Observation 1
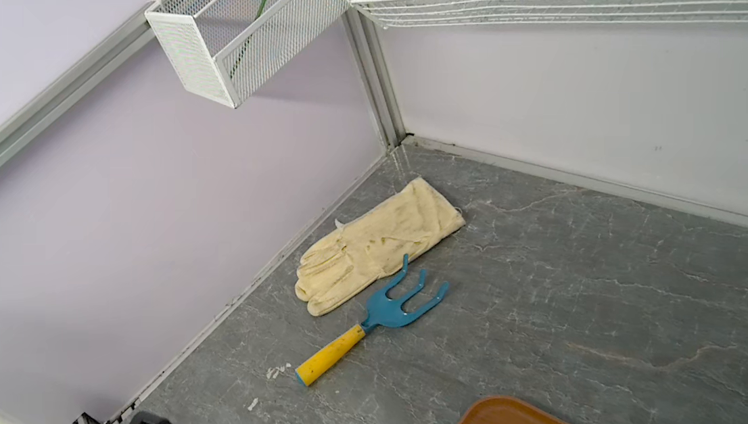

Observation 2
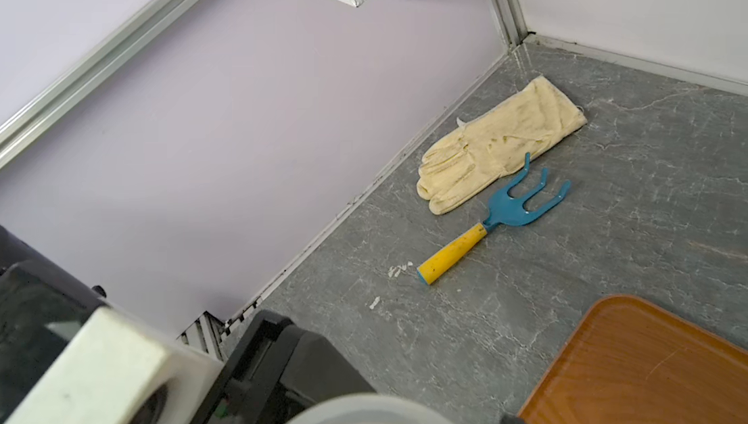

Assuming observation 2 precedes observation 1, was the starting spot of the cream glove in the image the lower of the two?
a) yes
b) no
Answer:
b
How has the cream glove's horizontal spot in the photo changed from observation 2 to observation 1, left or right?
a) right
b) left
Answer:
b
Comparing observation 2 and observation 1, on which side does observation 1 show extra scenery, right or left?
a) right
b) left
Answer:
a
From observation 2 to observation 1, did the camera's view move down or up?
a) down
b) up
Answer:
b
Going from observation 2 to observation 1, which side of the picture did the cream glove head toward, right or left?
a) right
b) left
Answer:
b
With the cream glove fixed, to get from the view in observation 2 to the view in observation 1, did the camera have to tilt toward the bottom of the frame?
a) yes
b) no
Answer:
b
